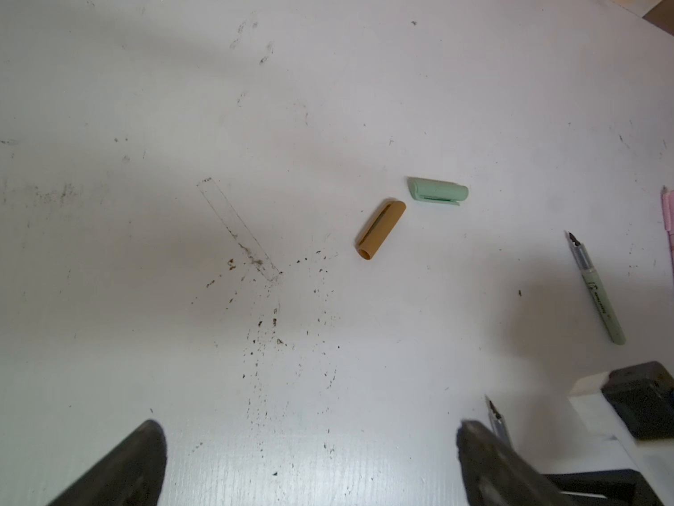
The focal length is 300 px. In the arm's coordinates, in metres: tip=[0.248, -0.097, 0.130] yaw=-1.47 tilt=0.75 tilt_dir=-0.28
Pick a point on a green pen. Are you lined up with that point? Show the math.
Green pen: at (583, 261)
Where the gripper would land if lowered straight down: (252, 386)
Offset right in the picture ≈ 0.344 m
Offset up in the picture ≈ 0.103 m
Picture right, in the arm's axes = (cos(yaw), sin(yaw)) = (cos(-1.47), sin(-1.47)) = (0.101, -0.995)
Picture up, in the arm's axes = (-sin(yaw), cos(yaw)) = (0.995, 0.101)
Move = offset right × picture right + offset up × picture up = 0.344 × (0.101, -0.995) + 0.103 × (0.995, 0.101) = (0.137, -0.332) m
Goal = tip + move = (0.248, -0.097) + (0.137, -0.332) = (0.385, -0.429) m
Distance to move = √(0.137² + (-0.332)²) = 0.359 m
Lined up (within 0.02 m)? 0.359 ≥ 0.02, so no
